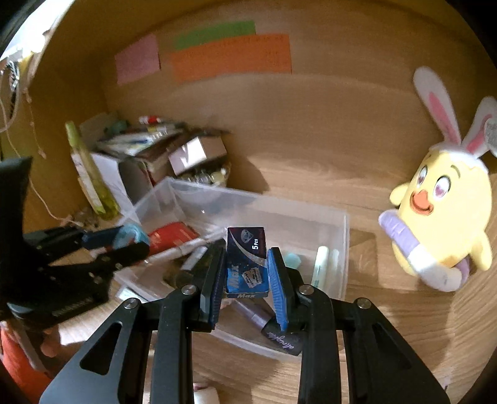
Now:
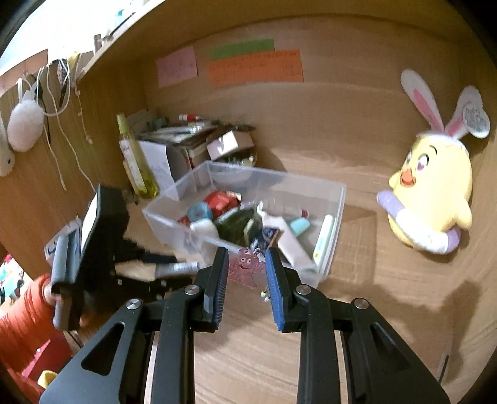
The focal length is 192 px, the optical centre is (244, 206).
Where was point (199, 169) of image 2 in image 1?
[160, 187]
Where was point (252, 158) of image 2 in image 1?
[224, 170]
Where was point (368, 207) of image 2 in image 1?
[366, 228]
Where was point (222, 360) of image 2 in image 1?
out of view
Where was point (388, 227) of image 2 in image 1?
[391, 254]
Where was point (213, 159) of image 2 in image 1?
[176, 173]
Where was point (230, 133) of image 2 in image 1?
[197, 140]
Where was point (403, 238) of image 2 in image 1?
[410, 272]
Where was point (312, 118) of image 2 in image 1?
[301, 119]
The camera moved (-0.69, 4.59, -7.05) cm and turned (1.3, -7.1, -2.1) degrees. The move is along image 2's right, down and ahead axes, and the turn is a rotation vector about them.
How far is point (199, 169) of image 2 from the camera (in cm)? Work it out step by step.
In image 1: (160, 187)
Lens distortion: too large to triangulate
Depth by eye: about 34.4 cm
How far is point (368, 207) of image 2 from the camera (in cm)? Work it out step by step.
In image 1: (366, 228)
Lens distortion: too large to triangulate
Depth by eye: about 30.7 cm
